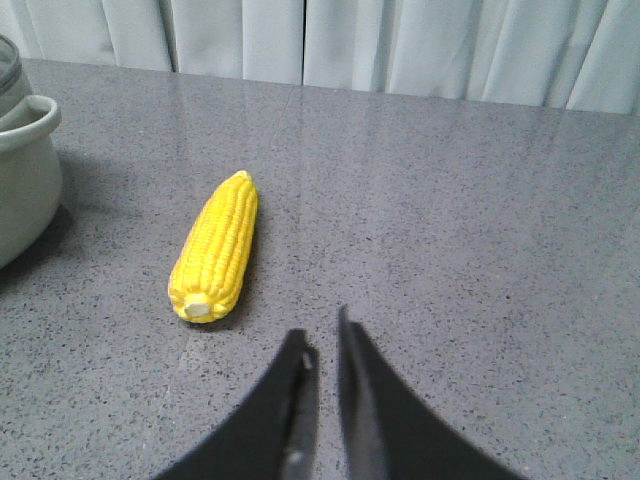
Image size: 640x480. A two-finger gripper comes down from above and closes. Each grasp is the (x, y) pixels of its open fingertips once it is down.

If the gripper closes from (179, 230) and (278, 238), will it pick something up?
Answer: Yes

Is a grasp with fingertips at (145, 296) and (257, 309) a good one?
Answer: No

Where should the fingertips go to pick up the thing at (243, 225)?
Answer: [[171, 241], [277, 251]]

